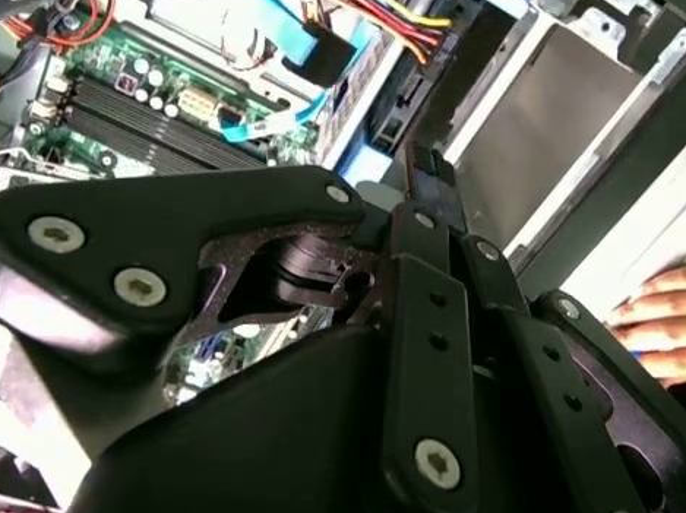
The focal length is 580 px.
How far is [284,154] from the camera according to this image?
370mm

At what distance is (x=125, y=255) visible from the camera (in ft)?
0.25

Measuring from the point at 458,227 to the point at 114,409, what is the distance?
87 mm

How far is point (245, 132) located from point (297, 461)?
10.36 inches

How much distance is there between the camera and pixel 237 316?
0.346 feet

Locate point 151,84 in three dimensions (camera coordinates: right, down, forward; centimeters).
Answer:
(-11.3, -10.3, 34.4)

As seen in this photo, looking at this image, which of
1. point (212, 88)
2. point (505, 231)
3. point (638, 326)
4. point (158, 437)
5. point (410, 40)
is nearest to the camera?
point (158, 437)

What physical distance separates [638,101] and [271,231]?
15.8cm

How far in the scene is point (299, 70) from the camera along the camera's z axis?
0.15 m

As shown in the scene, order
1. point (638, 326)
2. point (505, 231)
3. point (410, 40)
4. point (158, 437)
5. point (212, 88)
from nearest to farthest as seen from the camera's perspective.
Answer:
point (158, 437)
point (410, 40)
point (505, 231)
point (212, 88)
point (638, 326)

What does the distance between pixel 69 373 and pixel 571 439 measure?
64 mm

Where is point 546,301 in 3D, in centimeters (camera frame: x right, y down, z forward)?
(4.4, 1.0, 12.3)

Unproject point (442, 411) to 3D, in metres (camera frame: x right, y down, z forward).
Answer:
(0.012, 0.019, 0.073)

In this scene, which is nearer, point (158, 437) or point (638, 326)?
point (158, 437)

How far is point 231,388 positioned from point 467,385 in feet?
0.10

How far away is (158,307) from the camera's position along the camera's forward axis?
7.2cm

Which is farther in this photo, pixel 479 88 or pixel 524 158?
pixel 524 158

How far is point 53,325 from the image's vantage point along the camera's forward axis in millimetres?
69

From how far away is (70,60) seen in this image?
339 millimetres

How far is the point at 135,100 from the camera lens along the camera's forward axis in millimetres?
347

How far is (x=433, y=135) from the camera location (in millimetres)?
218

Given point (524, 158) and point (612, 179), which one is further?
point (524, 158)
